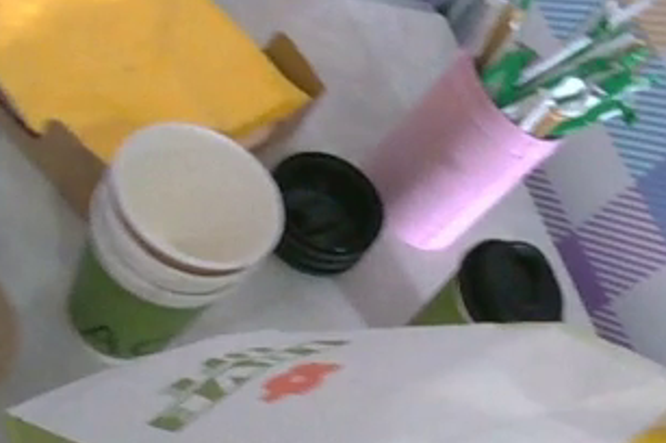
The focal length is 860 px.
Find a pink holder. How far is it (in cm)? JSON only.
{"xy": [454, 155], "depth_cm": 64.8}
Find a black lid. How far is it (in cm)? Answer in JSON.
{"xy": [506, 274], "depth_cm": 58.6}
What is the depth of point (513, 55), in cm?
59.9
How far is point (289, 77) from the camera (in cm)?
67.1
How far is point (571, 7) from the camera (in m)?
0.88
